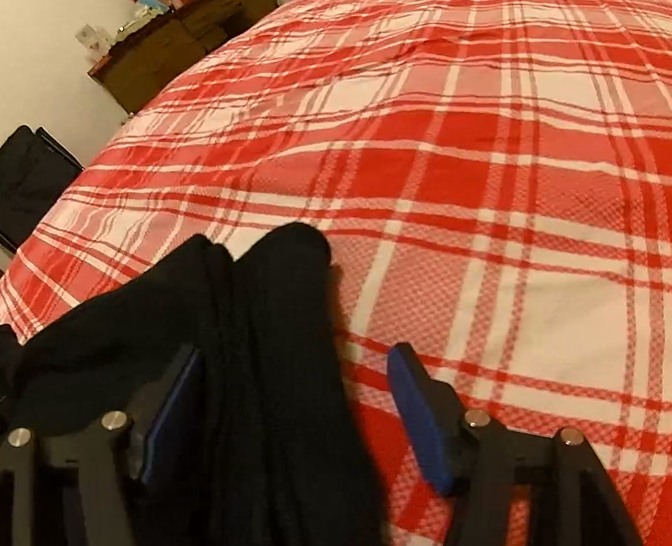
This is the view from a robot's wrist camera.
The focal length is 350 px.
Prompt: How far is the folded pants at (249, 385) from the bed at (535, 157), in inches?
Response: Approx. 6.6 in

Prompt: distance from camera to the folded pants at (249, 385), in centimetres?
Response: Approx. 11.5 cm

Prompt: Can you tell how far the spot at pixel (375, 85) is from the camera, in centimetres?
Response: Approx. 24.9 cm

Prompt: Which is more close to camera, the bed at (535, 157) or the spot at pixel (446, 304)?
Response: The spot at pixel (446, 304)

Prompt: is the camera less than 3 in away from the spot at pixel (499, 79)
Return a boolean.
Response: False

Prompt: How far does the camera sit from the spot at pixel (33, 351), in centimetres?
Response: Approx. 14.8 cm

